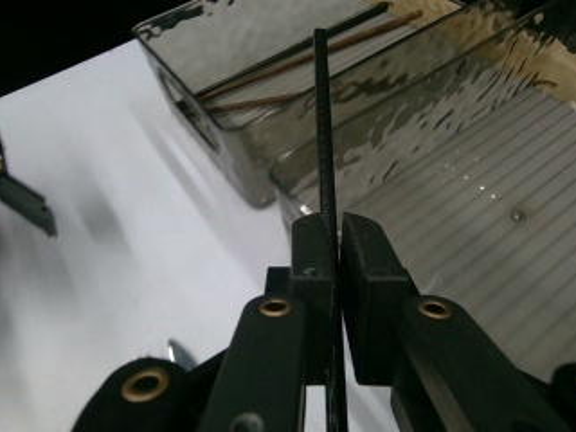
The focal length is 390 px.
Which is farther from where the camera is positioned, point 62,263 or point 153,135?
point 153,135

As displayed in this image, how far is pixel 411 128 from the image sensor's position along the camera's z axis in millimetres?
251

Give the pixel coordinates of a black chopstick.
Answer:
(324,126)

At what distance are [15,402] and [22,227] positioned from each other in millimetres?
132

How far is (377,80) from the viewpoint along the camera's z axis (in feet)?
0.826

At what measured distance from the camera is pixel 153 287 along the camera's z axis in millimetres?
252

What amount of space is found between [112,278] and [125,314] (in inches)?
1.18

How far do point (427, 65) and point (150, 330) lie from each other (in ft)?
0.836

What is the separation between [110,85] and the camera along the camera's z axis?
15.34 inches

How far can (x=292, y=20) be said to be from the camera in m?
0.367

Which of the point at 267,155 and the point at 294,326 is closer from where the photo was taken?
the point at 294,326

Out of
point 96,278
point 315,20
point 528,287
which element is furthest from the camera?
point 315,20

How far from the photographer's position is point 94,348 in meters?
0.233

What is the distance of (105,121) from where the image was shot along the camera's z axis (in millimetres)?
358

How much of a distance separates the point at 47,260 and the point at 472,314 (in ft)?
0.916

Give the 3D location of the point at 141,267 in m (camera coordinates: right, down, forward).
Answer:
(-0.098, 0.034, 0.262)

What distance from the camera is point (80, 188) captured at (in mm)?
313

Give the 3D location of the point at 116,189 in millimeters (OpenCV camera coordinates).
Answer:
(-134, -20, 307)
